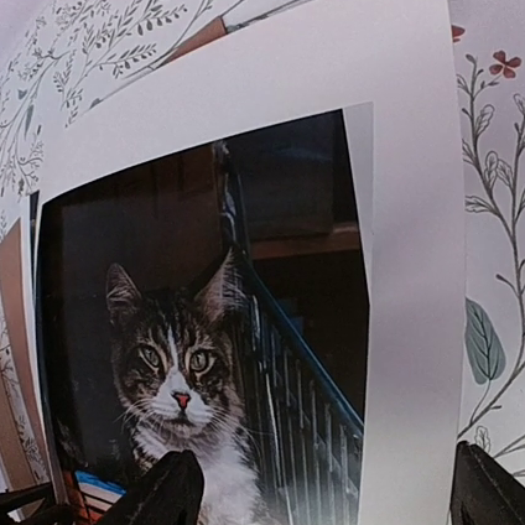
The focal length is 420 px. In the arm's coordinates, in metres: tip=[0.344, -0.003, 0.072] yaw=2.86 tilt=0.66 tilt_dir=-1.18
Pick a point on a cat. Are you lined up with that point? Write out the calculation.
Cat: pixel (172, 351)
Spot straight below the gripper: (395, 404)
Gap right in the image ≈ -0.114 m
Gap up in the image ≈ 0.014 m
Image right, in the arm's axes = (cos(yaw), sin(yaw)) = (cos(2.86), sin(2.86)) = (-0.961, 0.278)
Image up, in the arm's axes = (-sin(yaw), cos(yaw)) = (-0.278, -0.961)
Move = gap right × image right + gap up × image up = -0.114 × (-0.961, 0.278) + 0.014 × (-0.278, -0.961) = (0.106, -0.045) m
Target = tip + move = (0.344, -0.003) + (0.106, -0.045) = (0.450, -0.048) m
Distance to move = √(0.106² + (-0.045)²) = 0.115 m
Lined up (within 0.02 m)? 0.115 ≥ 0.02, so no
